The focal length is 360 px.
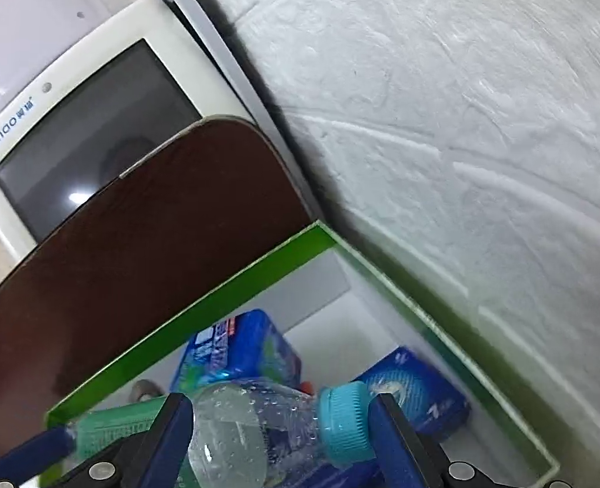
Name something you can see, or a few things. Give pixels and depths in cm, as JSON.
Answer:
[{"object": "blue cap", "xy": [345, 425], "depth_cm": 10.2}]

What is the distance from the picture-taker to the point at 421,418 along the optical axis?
0.460 feet

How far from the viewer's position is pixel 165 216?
0.693 feet

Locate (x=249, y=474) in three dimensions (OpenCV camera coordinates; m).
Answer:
(-0.016, 0.076, 0.102)

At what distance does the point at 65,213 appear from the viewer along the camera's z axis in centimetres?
22.5

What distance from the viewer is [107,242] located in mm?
204

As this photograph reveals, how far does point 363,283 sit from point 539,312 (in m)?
0.123

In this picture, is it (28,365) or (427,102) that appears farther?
(28,365)

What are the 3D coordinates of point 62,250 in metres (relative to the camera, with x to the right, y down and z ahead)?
(-0.150, -0.002, 0.195)

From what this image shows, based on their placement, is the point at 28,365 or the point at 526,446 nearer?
the point at 526,446

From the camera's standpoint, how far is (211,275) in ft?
0.772

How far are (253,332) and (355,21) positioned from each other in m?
0.151

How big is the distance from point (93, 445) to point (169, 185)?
149 mm

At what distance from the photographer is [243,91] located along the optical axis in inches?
9.31

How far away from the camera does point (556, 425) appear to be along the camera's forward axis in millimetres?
112

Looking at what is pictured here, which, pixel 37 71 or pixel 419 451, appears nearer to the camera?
pixel 419 451

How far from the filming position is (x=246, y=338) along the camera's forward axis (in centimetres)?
18.0

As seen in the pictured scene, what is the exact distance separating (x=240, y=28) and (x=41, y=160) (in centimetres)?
16.7
